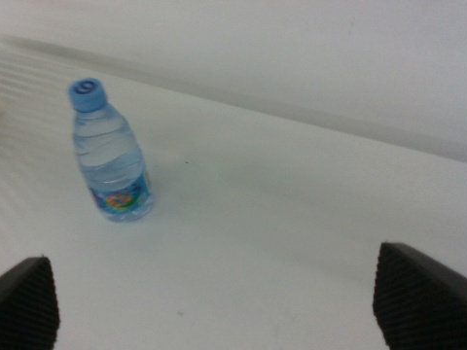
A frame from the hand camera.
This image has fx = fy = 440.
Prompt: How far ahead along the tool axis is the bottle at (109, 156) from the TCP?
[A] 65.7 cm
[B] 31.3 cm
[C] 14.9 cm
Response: [B]

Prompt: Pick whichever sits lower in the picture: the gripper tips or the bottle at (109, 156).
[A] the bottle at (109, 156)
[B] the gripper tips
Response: [B]

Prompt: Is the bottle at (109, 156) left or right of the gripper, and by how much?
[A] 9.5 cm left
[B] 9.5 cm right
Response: [A]

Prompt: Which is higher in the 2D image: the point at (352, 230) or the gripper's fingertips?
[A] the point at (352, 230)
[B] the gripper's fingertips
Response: [A]

